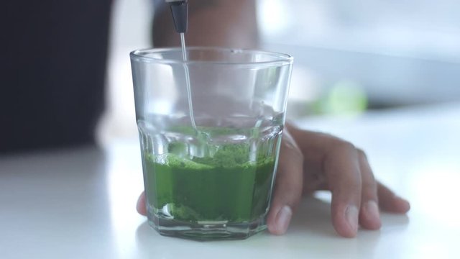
Depth to the spot at 50,97, please. Roughly is fine. Say it as you would aloud.
=> Eighty-two centimetres
What's the camera depth reading for the green matcha drink? Roughly is fine. Say it as you would aloud.
=> Fifty-two centimetres
Say whether the glass rim is located less than 30 centimetres from the camera that shot this. Write 1 for yes and 0 for no.
=> 0
How far back from the lens is the clear glass tumbler? Roughly is fine. Say it as you would aloud.
=> Fifty-three centimetres
How much extra distance from the camera does the spot at 13,42 have compared with the spot at 182,197? Roughly is fine. Say it as you would aloud.
=> Twenty-seven centimetres
Checking: how far is the glass base from my camera right now? Roughly is fine. Say it as you would aloud.
=> Fifty-three centimetres
From the camera, how far is the spot at 95,218? Roughly is fine. Say it as you would aloud.
=> Fifty-eight centimetres
